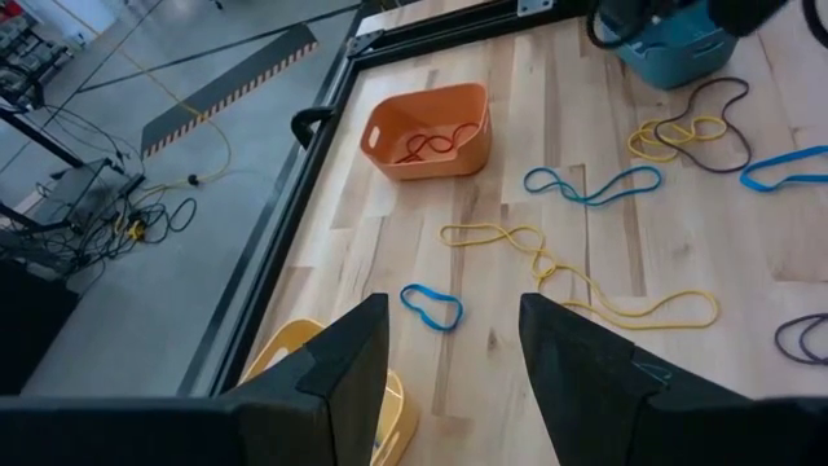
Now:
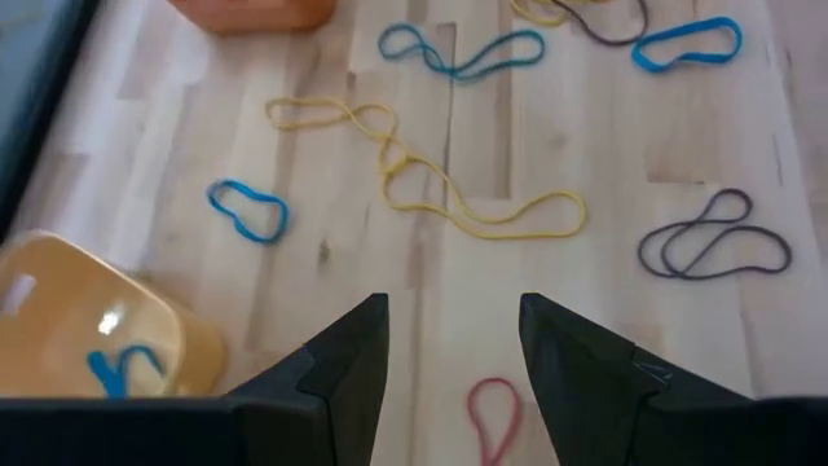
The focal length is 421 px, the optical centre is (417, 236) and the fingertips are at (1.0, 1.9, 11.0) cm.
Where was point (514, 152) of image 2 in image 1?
[645, 259]
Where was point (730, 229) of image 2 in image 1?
out of view
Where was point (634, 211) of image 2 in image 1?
[765, 306]
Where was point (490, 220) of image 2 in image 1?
[631, 313]
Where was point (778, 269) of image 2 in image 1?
out of view
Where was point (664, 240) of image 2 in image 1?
[800, 330]
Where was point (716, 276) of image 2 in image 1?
out of view
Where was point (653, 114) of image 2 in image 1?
[769, 225]
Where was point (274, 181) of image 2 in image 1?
[450, 285]
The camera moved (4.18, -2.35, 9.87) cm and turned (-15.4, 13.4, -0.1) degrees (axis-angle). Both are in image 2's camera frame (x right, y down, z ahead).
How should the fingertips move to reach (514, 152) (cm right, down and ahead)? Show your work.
Match in image 1: (645, 259)
Lens distortion: small, but the parallax is too slight for a reliable depth
Estimated depth ≈ 29.4 cm
Right of the camera = (x - centre x) * depth / focal length = (514 - 417) * 29.4 / 421 = 6.8 cm
Down from the camera = (y - centre y) * depth / focal length = (152 - 236) * 29.4 / 421 = -5.9 cm
From the fingertips = (right, down, depth) - fingertips = (6.8, -5.9, 29.4) - (1.0, 1.9, 11.0) = (5.8, -7.8, 18.4) cm
Between the fingers? no
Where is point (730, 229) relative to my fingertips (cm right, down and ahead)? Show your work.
Match in image 1: out of view, so can't triangulate
Estimated depth ≈ 25.4 cm
Right of the camera ≈ 19.1 cm
Down from the camera ≈ -0.4 cm
From the fingertips = (right, down, depth) - fingertips = (19.1, -0.4, 25.4) - (1.0, 1.9, 11.0) = (18.1, -2.3, 14.4) cm
Between the fingers? no
